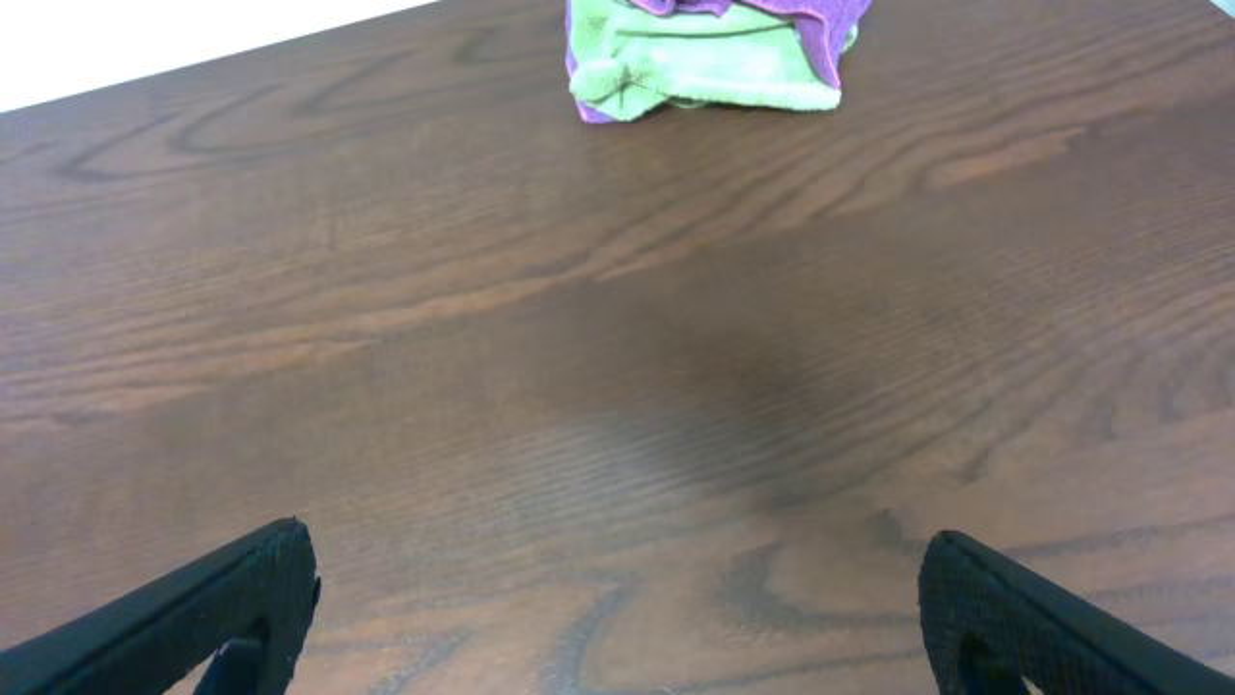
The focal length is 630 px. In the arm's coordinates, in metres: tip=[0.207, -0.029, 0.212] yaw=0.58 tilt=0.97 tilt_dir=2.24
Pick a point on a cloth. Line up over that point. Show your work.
Cloth: at (687, 58)
Where the gripper would land: (672, 668)
Gap right in the picture ≈ 0.027 m
Gap up in the picture ≈ 0.354 m
Picture right, in the arm's axes = (cos(yaw), sin(yaw)) = (cos(0.58), sin(0.58)) = (0.836, 0.548)
Picture up, in the arm's axes = (-sin(yaw), cos(yaw)) = (-0.548, 0.836)
Move = gap right × picture right + gap up × picture up = 0.027 × (0.836, 0.548) + 0.354 × (-0.548, 0.836) = (-0.171, 0.311) m
Goal = tip + move = (0.207, -0.029) + (-0.171, 0.311) = (0.036, 0.282) m
Length of the move = √((-0.171)² + 0.311²) = 0.355 m
Lined up before the move (within 0.02 m)? 0.355 ≥ 0.02, so no
